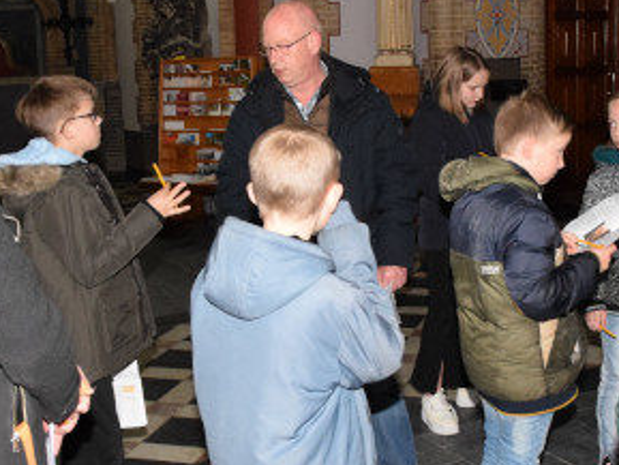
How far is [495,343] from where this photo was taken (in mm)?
2374

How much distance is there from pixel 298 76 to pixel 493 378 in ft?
4.12

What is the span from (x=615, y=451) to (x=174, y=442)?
1.87 metres

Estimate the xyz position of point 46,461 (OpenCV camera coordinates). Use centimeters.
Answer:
(-49, 42, 173)

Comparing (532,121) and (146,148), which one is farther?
(146,148)

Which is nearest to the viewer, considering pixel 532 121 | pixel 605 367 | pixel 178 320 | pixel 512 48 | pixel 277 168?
pixel 277 168

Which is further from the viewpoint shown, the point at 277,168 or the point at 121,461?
the point at 121,461

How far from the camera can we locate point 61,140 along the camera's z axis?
2.60 m

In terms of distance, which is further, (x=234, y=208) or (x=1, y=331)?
(x=234, y=208)

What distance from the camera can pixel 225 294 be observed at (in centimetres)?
177

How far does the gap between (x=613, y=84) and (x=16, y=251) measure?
9.38 m

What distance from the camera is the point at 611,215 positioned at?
2422 millimetres

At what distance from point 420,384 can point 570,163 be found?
6.22 m

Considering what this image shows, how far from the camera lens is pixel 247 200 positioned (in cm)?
320

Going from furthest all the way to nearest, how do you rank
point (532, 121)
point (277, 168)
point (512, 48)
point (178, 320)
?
point (512, 48) > point (178, 320) > point (532, 121) > point (277, 168)

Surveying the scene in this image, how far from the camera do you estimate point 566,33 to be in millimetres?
9593

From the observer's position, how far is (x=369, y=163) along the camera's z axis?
313 cm

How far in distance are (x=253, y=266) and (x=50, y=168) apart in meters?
1.00

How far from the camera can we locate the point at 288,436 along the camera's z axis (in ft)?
6.00

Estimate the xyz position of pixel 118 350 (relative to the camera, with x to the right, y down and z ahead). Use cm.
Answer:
(-54, 34, 263)

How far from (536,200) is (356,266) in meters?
0.72

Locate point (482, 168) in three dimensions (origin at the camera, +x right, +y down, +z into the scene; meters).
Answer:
(0.47, -0.17, 2.38)

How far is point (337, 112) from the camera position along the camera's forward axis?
311 centimetres
